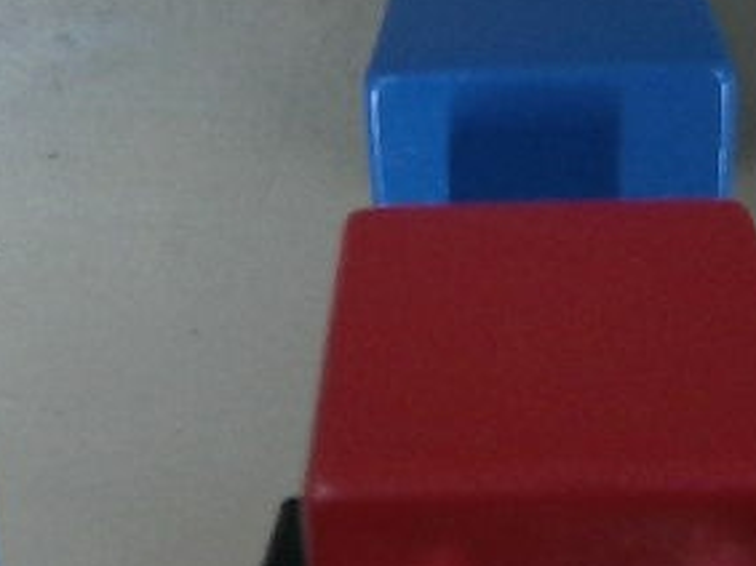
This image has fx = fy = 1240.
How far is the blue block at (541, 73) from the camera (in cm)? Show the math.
Real span ≈ 4.8 cm
Endpoints: (366, 78), (732, 69)
Apparent span = √((732 − 366)² + (78 − 69)²) = 366 px
Distance from the camera = focal length × real span ÷ apparent span = 1240 × 4.8 ÷ 366 = 16.3 cm
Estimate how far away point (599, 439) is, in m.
0.114
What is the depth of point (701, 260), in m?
0.138
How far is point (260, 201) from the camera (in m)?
0.232
